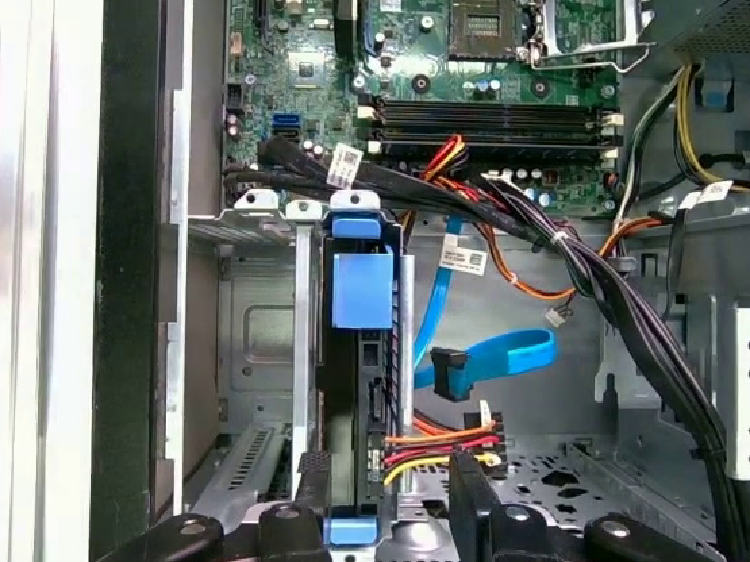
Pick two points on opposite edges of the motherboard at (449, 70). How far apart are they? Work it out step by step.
True size ≈ 24.2 cm
Edge pixels: (228, 65), (617, 75)
Size in the image = √((617 - 228)² + (75 - 65)²) = 389 px
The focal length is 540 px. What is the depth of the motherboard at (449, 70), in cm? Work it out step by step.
Distance = focal length · true size / size in the image = 540 · 24.2 / 389 = 33.6 cm
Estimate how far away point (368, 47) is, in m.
0.320
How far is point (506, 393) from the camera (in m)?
0.345
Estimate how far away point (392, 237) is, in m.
0.199
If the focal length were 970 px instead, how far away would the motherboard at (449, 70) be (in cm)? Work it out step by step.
Distance = focal length · true size / size in the image = 970 · 24.2 / 389 = 60.3 cm
